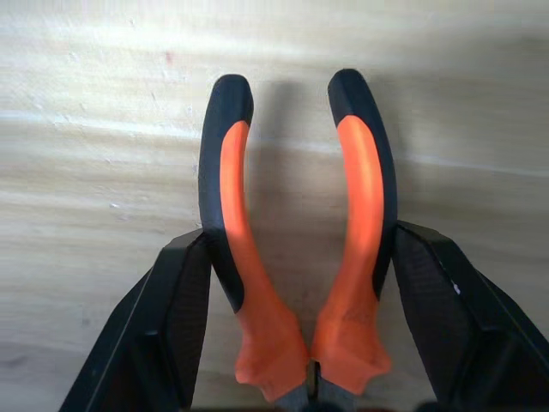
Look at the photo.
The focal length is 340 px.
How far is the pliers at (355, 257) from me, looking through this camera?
9.2 centimeters
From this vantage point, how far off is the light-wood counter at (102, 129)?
12.6 centimeters
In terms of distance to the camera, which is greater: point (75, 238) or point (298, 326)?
point (75, 238)
